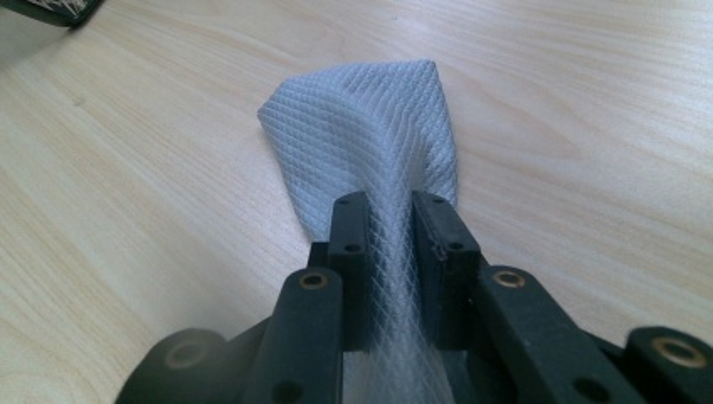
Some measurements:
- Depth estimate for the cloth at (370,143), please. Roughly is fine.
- 10cm
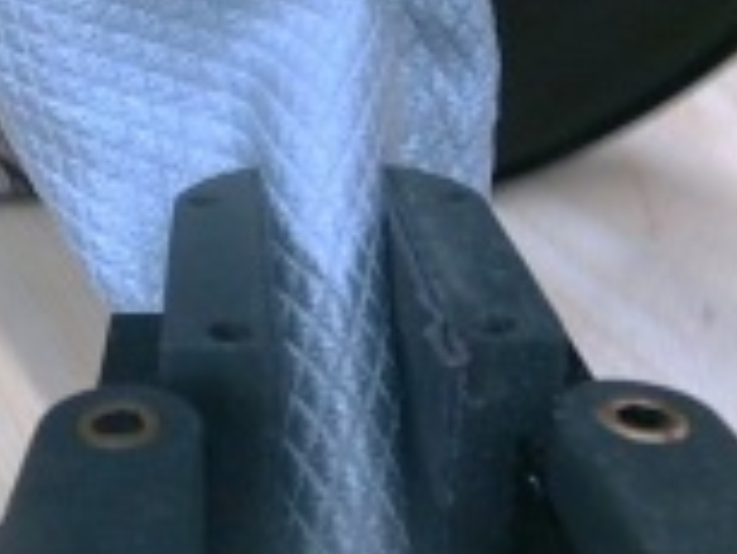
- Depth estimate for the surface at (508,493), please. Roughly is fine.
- 8cm
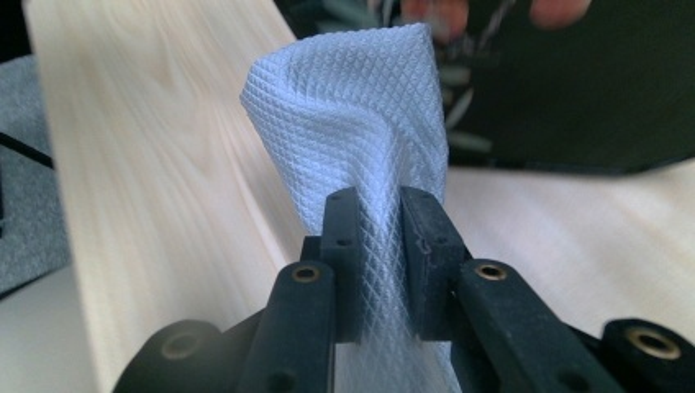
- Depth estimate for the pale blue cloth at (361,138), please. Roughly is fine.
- 10cm
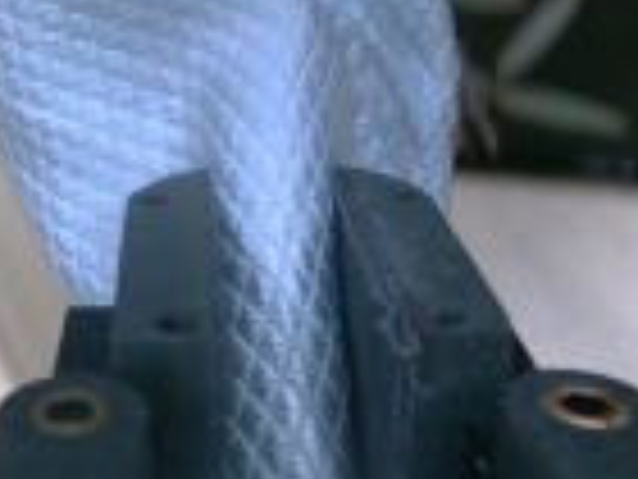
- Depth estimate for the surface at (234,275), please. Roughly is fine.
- 9cm
